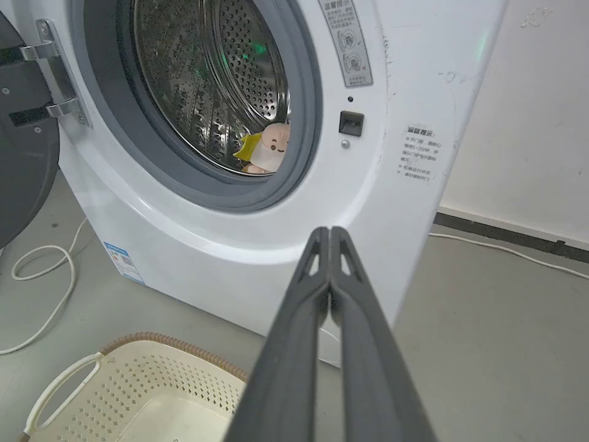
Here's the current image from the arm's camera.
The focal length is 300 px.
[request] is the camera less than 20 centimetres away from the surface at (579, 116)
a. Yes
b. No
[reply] b
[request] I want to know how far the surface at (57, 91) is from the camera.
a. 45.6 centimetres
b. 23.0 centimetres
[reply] a
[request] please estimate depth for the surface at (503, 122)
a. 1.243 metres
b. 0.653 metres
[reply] b
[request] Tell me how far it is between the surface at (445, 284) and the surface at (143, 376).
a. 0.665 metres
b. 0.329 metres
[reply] a
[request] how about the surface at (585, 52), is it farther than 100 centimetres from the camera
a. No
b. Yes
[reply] a
